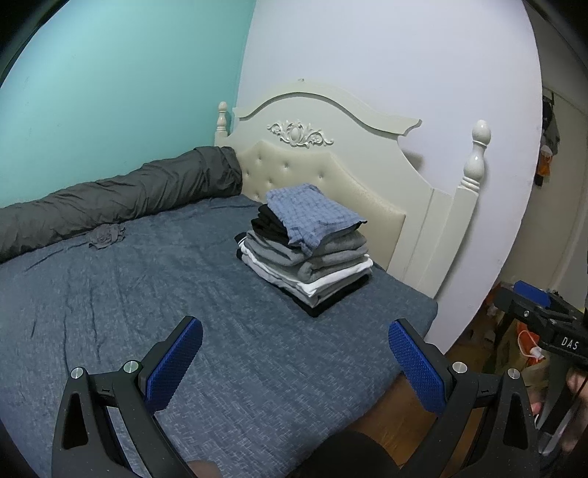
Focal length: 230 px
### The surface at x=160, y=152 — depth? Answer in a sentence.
The surface at x=160, y=152 sits 108.9 centimetres from the camera.

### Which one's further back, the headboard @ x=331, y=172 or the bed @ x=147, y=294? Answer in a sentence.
Of the headboard @ x=331, y=172 and the bed @ x=147, y=294, the more remote from the camera is the headboard.

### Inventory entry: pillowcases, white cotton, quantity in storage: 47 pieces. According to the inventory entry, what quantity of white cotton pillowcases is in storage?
The quantity in storage is 47 pieces.

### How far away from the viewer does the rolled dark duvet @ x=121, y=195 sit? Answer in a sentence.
From the viewpoint of this photo, the rolled dark duvet @ x=121, y=195 is 84.1 centimetres away.

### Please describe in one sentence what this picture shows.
The picture shows a bedroom in which a pile of folded clothes rests on a bed with a dark grey-blue cover and a cream tufted headboard, with black gripper jaws in the foreground.

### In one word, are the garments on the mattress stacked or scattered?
Stacked

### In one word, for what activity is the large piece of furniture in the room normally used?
Sleeping

